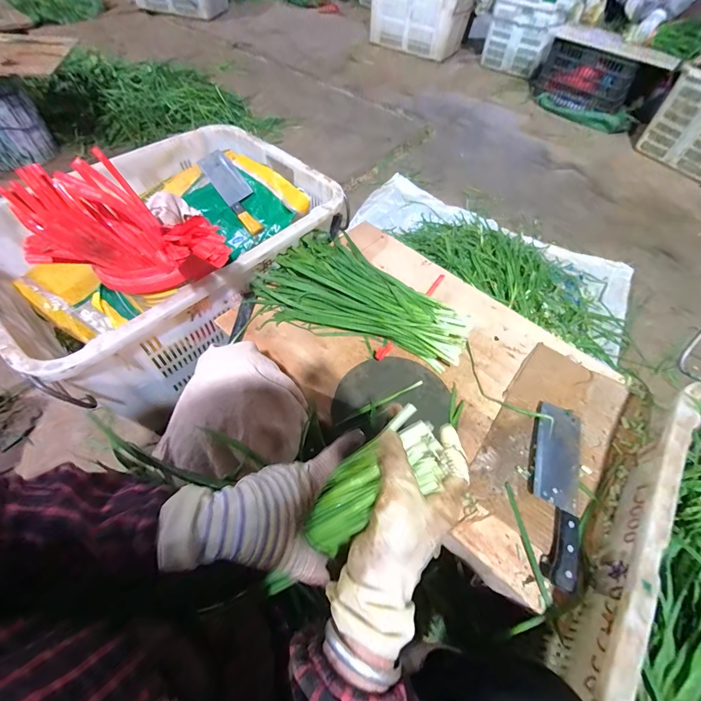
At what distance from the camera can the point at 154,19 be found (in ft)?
6.238

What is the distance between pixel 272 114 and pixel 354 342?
1.403 meters

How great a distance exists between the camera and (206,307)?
0.612 metres

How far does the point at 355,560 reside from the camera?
0.825 feet

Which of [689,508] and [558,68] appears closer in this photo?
[689,508]

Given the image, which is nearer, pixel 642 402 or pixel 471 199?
pixel 642 402

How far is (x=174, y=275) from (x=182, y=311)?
0.192 ft

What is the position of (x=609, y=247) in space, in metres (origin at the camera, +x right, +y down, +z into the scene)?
(0.932, -0.373, 1.191)

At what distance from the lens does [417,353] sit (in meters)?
0.612

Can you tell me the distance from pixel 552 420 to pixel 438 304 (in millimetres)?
273

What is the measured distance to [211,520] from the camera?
10.39 inches

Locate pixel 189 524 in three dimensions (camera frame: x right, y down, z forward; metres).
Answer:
(-0.126, 0.136, 0.259)

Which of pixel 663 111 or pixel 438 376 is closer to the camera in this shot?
pixel 438 376

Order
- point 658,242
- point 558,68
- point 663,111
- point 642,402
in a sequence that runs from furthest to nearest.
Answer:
1. point 558,68
2. point 663,111
3. point 658,242
4. point 642,402

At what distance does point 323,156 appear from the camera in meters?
1.418

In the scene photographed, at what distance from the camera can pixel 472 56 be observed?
203.5 cm

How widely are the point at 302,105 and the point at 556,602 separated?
1960 mm

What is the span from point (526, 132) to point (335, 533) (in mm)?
1933

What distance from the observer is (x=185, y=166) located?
0.841 metres

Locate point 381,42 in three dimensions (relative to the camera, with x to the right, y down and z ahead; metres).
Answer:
(0.189, -1.863, 2.001)

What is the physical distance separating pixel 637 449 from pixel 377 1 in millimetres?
2528

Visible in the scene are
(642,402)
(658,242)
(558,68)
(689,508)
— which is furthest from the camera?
(558,68)

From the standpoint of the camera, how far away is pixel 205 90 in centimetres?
141.3
